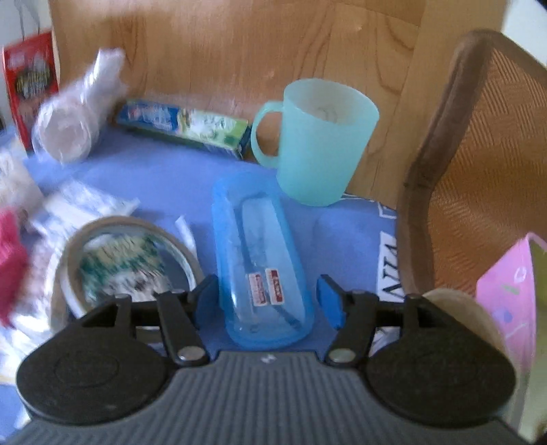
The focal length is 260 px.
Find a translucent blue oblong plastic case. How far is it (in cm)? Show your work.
Location: (263, 259)
Opposite edges: (218, 272), (297, 251)
Size in pixels = √((297 - 218)² + (272 - 251)²) = 82 px
Physical size ≈ 6.4 cm
Depth = focal length × physical size / size in pixels = 260 × 6.4 / 82 = 20.3 cm
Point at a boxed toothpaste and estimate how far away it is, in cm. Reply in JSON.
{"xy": [184, 128], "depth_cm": 29.1}
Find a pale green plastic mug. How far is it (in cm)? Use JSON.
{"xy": [321, 144], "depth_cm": 20.7}
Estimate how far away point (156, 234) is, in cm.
17.1
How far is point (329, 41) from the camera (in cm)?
22.3
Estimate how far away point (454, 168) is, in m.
0.223
